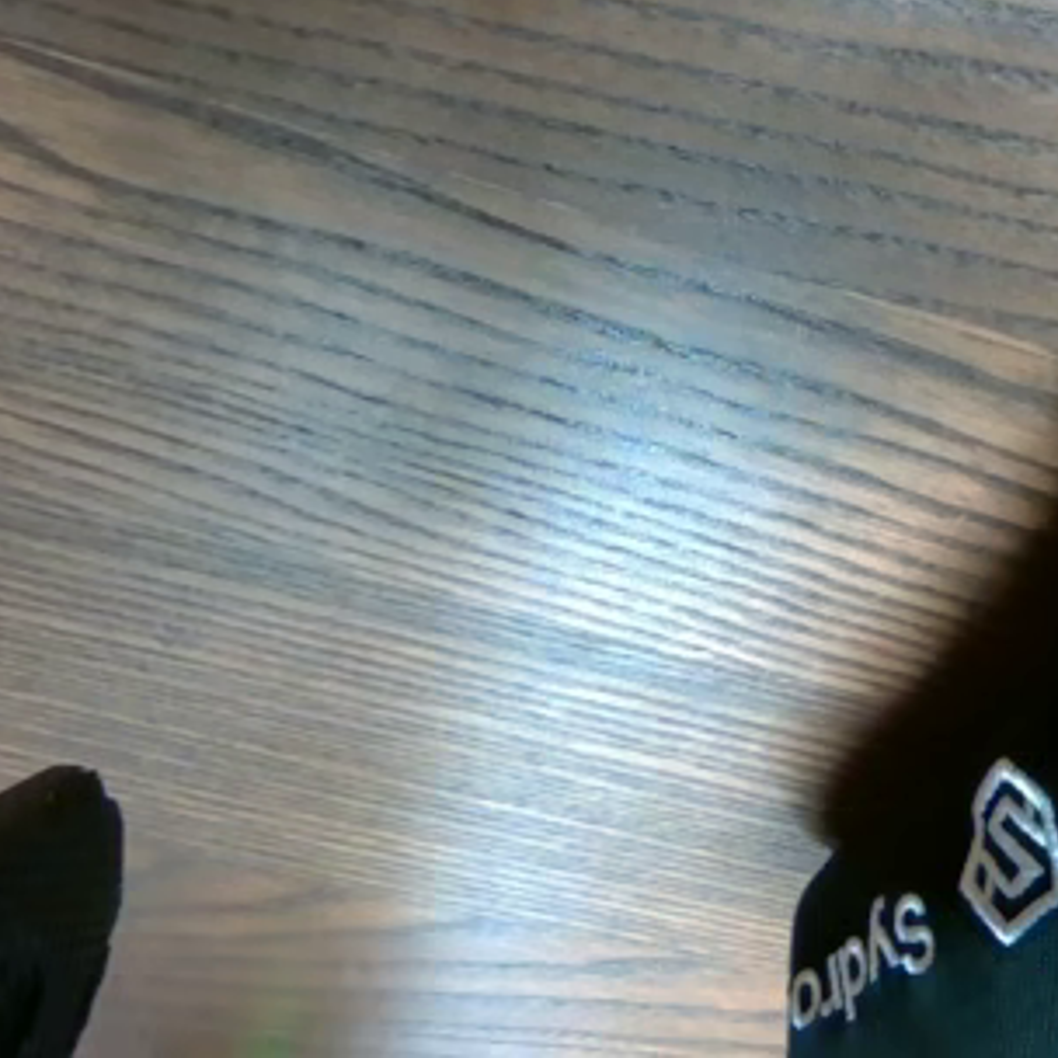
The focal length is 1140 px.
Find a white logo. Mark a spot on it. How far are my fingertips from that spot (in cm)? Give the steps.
Where the fingertips would meet: at (651, 835), depth ≈ 9.5 cm
White logo: at (1024, 850), depth ≈ 15.0 cm
Ahead = object depth - fingertip depth = 15.0 - 9.5 = 5.5 cm
Right of the fingertips ≈ 4.9 cm
Down from the fingertips ≈ 2.2 cm
Distance = sqrt(ahead^2 + right^2 + down^2) = sqrt(5.5^2 + 4.9^2 + 2.2^2) = 7.7 cm
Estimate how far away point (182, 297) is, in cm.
15.2
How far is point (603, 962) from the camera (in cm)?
25.0
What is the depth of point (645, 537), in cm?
17.6
